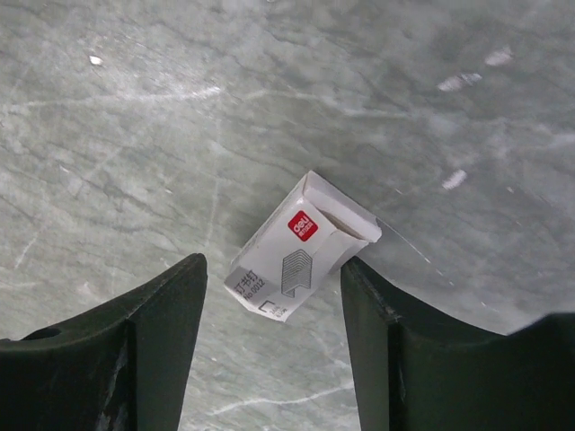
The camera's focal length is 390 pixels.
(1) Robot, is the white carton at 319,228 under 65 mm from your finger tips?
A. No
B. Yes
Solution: B
